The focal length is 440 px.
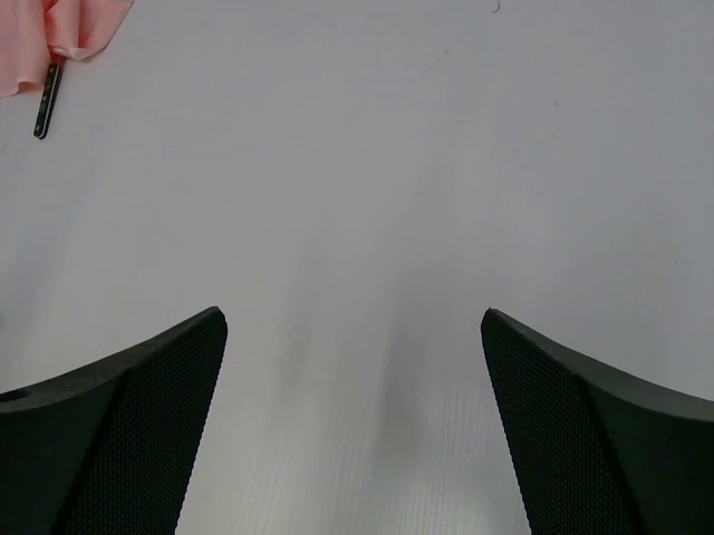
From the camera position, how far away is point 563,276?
277 millimetres

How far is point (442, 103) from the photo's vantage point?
13.93 inches

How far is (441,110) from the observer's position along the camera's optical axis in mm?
351

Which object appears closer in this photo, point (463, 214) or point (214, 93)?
point (463, 214)

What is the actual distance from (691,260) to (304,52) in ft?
1.208

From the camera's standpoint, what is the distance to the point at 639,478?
0.219 ft

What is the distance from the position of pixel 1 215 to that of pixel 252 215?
0.335m

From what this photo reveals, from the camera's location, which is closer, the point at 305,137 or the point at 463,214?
the point at 463,214

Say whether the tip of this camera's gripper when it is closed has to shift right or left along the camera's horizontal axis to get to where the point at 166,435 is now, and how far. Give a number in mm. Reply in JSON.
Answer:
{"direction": "left", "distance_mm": 44}

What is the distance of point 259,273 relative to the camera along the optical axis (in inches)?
13.78

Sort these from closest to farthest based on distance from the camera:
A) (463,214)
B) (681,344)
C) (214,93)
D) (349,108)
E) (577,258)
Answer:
(681,344) → (577,258) → (463,214) → (349,108) → (214,93)

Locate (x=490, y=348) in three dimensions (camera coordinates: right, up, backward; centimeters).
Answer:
(4.3, -2.7, -14.4)

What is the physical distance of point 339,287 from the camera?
0.323 meters

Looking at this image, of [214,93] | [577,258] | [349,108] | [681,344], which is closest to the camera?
[681,344]

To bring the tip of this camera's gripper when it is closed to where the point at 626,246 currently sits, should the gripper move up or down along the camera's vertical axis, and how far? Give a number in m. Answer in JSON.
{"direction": "up", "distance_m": 0.031}

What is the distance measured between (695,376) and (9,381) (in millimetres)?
530

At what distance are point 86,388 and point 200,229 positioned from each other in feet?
1.065

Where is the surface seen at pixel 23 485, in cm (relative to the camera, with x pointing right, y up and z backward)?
(-4.8, -3.1, -6.2)

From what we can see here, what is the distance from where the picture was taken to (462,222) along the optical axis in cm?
31.1

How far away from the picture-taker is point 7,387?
0.393 meters

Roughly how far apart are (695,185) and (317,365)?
271mm

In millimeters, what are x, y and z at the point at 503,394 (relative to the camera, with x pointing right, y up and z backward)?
(43, -38, -129)

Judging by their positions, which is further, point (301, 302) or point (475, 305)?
point (301, 302)

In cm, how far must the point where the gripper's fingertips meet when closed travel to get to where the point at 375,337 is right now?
15.6

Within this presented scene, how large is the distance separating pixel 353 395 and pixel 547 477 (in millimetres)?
202

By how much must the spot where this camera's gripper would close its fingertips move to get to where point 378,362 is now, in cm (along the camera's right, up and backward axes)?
(1.6, -4.7, -14.5)

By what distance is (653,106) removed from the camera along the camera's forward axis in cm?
29.7
